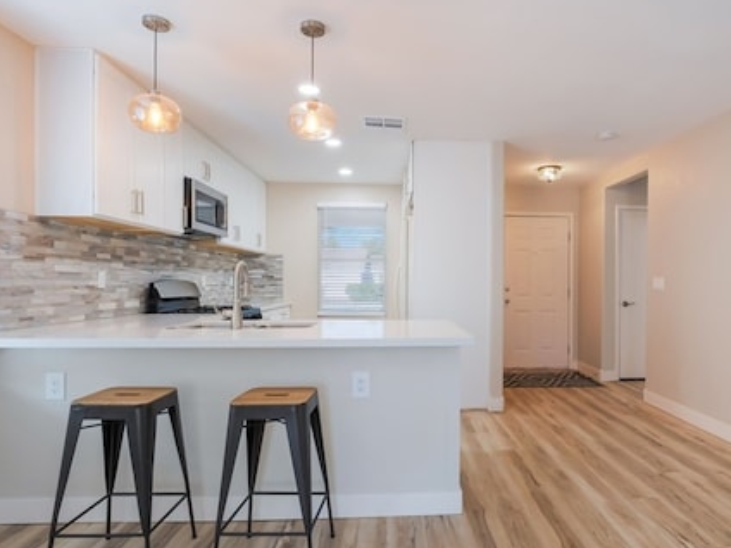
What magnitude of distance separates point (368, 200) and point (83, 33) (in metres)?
3.70

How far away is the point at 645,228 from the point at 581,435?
9.92 feet

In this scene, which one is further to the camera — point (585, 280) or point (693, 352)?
point (585, 280)

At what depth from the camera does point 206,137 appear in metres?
4.25

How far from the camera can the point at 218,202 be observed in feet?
14.2

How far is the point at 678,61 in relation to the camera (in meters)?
2.42

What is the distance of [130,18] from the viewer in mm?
2429

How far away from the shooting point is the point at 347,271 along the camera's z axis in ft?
19.8

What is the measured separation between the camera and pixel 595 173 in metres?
5.04

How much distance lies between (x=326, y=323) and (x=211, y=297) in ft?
8.95

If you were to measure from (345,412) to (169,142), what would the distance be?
7.98 ft

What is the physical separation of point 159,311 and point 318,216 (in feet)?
8.89

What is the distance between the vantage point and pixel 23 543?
2.21 meters

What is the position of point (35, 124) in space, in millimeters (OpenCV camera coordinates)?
(-1710, -781, 2750)

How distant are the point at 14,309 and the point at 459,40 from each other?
2614 millimetres

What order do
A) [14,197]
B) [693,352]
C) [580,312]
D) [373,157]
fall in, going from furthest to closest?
1. [580,312]
2. [373,157]
3. [693,352]
4. [14,197]

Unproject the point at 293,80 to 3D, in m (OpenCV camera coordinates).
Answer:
(-0.41, -1.19, 2.98)

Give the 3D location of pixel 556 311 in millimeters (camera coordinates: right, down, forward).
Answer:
(2532, 490, 5824)

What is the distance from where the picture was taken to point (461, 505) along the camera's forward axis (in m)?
2.23

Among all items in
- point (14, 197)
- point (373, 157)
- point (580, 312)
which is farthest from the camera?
point (580, 312)

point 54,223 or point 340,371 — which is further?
point 54,223

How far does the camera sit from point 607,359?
5031mm

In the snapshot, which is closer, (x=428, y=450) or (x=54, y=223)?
(x=428, y=450)
